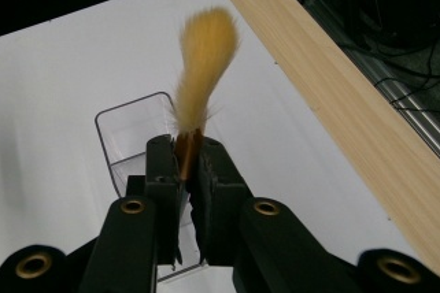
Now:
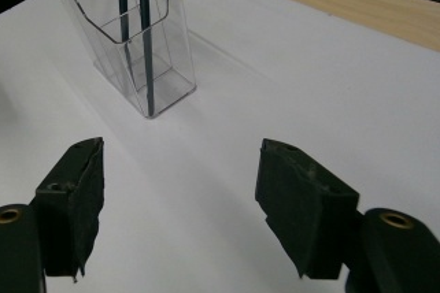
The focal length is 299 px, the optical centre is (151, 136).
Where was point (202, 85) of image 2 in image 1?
hidden
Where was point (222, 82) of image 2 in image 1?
hidden
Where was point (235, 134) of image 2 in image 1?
out of view
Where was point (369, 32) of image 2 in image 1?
hidden
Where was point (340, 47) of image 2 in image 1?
hidden
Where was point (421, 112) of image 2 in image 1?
out of view
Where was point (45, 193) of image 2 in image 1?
on the gripper
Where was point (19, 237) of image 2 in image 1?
on the gripper
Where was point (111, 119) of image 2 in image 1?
hidden
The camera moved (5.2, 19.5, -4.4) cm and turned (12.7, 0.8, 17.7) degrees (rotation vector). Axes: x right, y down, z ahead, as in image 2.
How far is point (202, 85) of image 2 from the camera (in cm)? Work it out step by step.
Match in image 1: hidden, so can't triangulate
Depth by eye ≈ 29.1 cm
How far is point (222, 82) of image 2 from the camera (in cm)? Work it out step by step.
Match in image 1: hidden, so can't triangulate
Depth by eye ≈ 28.7 cm
